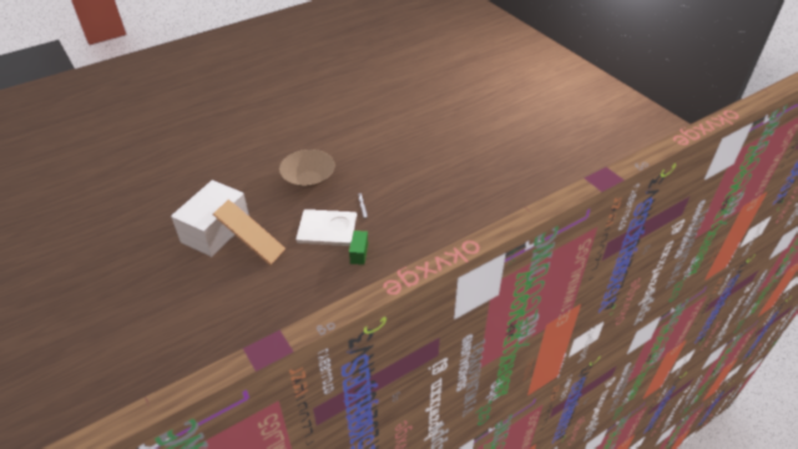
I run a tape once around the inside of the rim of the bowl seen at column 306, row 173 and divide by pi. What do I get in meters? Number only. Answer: 0.102
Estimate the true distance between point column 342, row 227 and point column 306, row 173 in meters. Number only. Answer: 0.170
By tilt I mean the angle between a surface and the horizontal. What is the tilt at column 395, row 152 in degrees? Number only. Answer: 0
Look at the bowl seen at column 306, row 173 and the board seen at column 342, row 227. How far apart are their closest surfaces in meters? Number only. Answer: 0.047
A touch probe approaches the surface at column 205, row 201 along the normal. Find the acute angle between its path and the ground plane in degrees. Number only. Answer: 90
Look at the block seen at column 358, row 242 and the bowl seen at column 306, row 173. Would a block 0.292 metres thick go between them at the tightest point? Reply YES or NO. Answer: NO
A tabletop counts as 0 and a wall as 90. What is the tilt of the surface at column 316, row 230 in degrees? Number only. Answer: 0
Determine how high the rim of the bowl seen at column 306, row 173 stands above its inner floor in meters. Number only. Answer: 0.031
